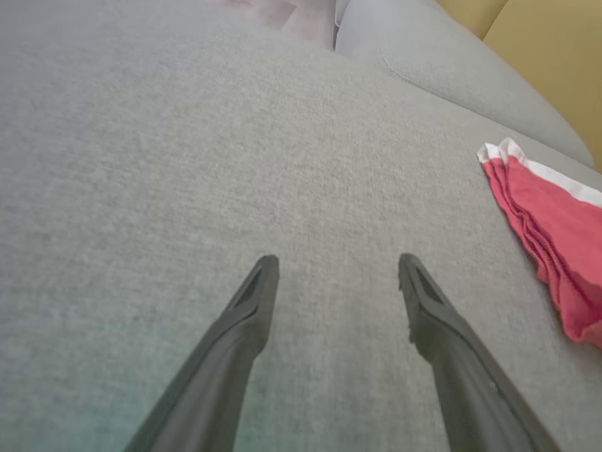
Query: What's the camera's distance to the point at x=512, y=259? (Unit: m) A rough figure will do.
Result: 0.16 m from the camera.
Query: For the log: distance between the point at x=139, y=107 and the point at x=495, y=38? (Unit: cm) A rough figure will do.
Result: About 157 cm apart.
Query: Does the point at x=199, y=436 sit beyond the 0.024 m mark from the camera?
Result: Yes
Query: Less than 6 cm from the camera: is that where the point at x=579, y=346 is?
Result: No
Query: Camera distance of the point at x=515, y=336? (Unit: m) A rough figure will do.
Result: 0.13 m.
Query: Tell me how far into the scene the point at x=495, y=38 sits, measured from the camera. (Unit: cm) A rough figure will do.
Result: Approximately 121 cm.
